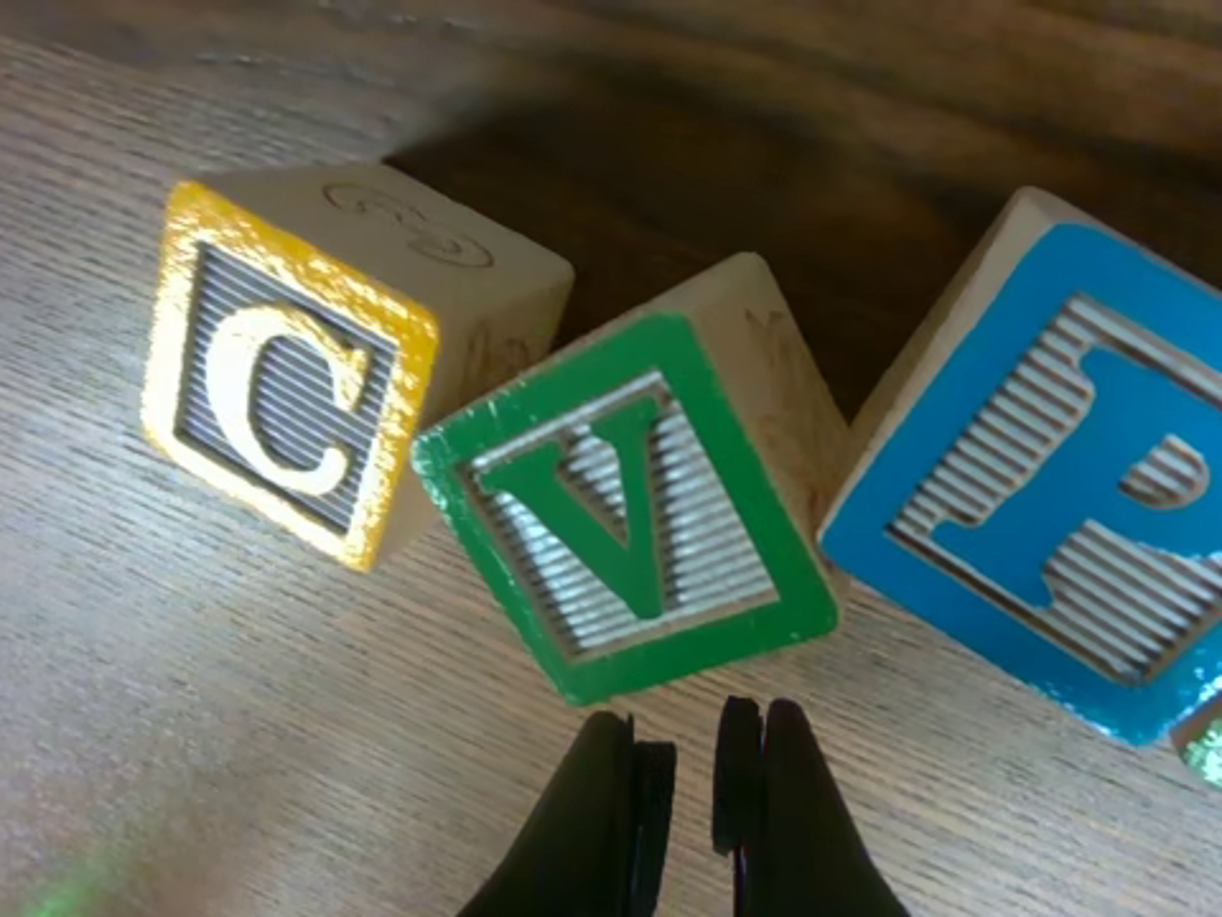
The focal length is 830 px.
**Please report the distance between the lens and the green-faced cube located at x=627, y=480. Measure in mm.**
70 mm

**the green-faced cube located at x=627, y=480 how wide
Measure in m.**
0.039 m

